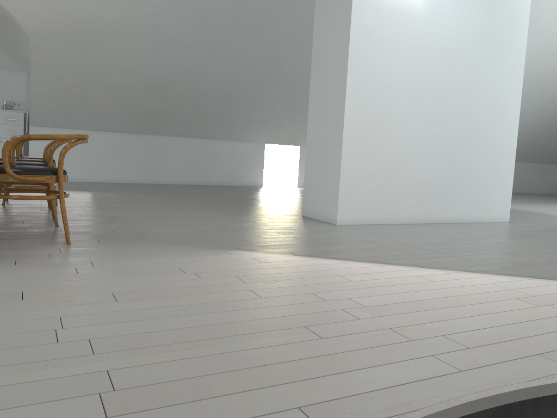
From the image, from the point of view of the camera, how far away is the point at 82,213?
462cm

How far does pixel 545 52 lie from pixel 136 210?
342 inches

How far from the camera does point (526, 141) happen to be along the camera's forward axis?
12878 millimetres

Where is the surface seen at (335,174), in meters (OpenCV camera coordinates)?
(0.59, -0.20, 4.93)

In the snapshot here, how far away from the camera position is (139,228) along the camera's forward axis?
398 cm

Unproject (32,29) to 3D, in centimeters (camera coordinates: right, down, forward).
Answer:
(-329, -221, 645)

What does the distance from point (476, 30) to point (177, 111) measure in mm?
5086

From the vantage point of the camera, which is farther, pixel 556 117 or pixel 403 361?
pixel 556 117

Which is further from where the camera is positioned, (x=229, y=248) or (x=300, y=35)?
(x=300, y=35)

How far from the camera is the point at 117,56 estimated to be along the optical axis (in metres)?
7.19

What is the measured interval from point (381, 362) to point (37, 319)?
1.26 metres

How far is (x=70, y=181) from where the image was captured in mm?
8408

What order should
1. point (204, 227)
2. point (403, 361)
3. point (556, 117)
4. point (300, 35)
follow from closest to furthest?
point (403, 361) < point (204, 227) < point (300, 35) < point (556, 117)

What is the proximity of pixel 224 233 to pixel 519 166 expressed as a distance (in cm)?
1245

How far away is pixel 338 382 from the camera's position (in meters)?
1.44

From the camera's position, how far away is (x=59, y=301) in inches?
79.7

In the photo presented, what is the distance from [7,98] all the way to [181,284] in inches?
304

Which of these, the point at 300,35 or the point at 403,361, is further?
the point at 300,35

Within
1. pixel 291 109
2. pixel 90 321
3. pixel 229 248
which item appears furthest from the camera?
pixel 291 109

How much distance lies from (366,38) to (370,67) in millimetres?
286

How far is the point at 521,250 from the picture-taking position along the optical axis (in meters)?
4.01

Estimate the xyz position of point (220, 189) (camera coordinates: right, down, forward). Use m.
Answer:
(-1.05, -0.10, 8.76)

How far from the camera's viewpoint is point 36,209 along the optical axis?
4.73 metres
